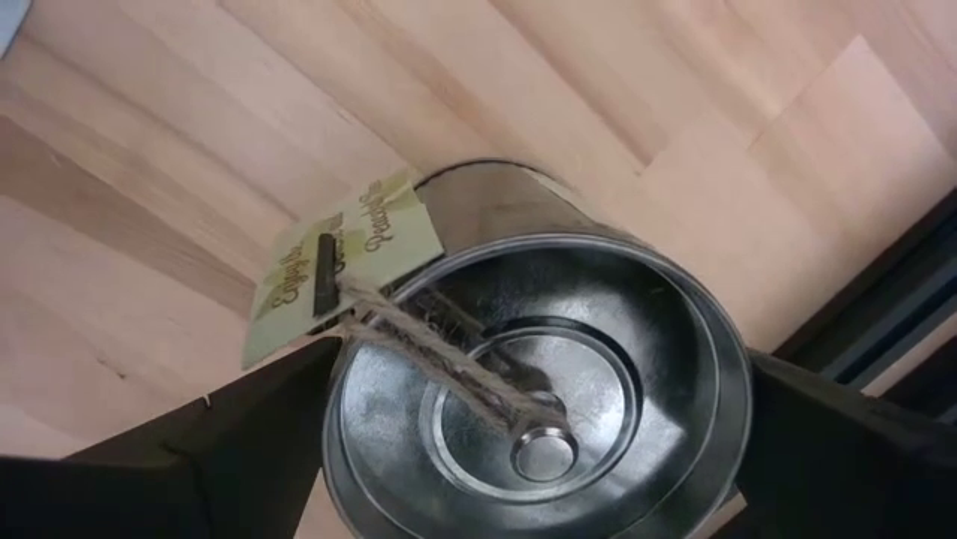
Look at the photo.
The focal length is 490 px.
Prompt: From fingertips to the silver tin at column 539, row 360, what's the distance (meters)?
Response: 0.021

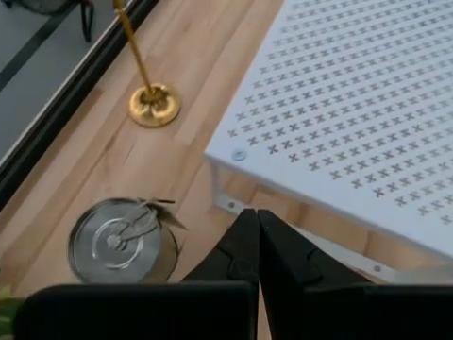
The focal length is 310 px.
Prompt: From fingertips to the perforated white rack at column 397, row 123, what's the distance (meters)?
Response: 0.183

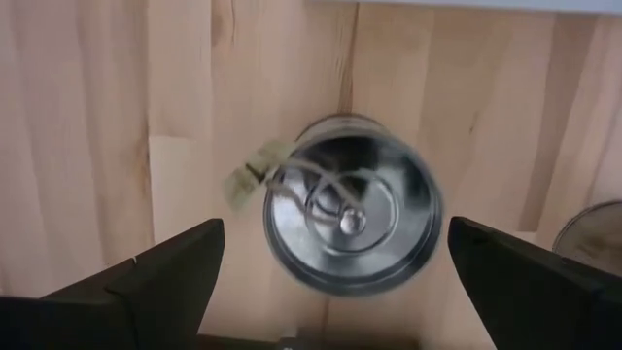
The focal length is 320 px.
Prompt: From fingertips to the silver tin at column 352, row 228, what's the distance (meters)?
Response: 0.023

